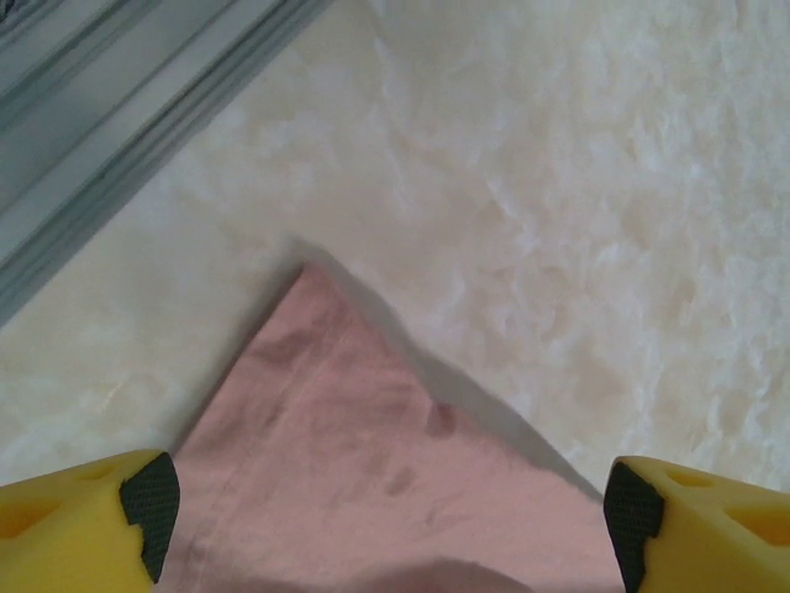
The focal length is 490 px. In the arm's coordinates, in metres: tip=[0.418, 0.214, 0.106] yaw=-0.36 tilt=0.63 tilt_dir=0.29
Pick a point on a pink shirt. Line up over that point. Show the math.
Pink shirt: at (370, 482)
Spot straight below the gripper: (261, 377)
Offset right in the image ≈ 0.044 m
Offset up in the image ≈ -0.048 m
Image right, in the arm's axes = (cos(yaw), sin(yaw)) = (cos(-0.36), sin(-0.36)) = (0.936, -0.352)
Image up, in the arm's axes = (-sin(yaw), cos(yaw)) = (0.352, 0.936)
Move = offset right × image right + offset up × image up = 0.044 × (0.936, -0.352) + (-0.048) × (0.352, 0.936) = (0.024, -0.060) m
New position = tip + move = (0.418, 0.214) + (0.024, -0.060) = (0.442, 0.154) m
Length of the move = √(0.024² + (-0.060)²) = 0.065 m
Already lined up (within 0.02 m)? 0.065 ≥ 0.02, so no
